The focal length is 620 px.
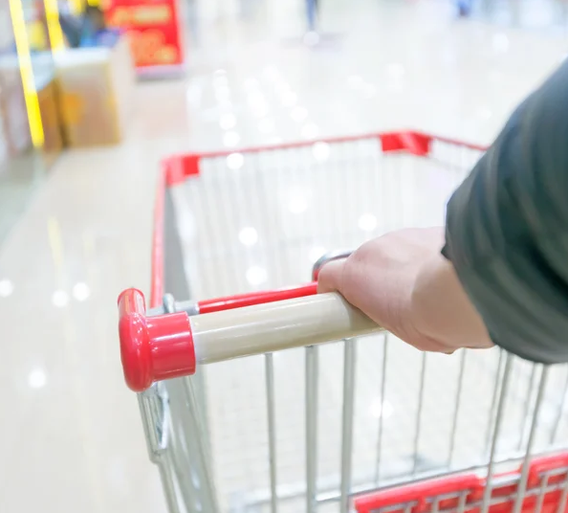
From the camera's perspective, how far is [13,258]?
296 centimetres

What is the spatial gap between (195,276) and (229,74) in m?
5.64

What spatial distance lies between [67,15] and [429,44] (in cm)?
490

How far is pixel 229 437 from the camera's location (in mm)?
1391

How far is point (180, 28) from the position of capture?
665 cm

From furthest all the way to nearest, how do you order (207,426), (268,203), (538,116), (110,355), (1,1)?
(1,1) → (268,203) → (110,355) → (207,426) → (538,116)

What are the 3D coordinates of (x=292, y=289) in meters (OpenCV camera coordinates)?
(0.01, 0.04, 0.74)

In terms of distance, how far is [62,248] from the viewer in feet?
9.98

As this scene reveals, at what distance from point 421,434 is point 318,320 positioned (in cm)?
95

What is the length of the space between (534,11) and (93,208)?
366 inches

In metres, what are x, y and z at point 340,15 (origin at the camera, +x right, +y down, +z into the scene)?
(1.06, -4.49, 11.67)

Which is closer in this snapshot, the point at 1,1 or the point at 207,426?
the point at 207,426

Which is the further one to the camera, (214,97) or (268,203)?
(214,97)

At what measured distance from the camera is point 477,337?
0.52m

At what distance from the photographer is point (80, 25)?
5.15 m

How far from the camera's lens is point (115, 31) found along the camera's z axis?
5.62m

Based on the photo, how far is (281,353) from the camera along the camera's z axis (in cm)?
188

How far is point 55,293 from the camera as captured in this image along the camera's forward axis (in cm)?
262

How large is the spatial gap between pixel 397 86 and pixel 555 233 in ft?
19.5

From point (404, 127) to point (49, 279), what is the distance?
117 inches

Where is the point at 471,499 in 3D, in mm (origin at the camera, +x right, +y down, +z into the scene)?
(279, 360, 929)

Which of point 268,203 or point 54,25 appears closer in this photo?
point 268,203

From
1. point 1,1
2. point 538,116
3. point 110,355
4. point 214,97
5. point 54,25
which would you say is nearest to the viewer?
point 538,116
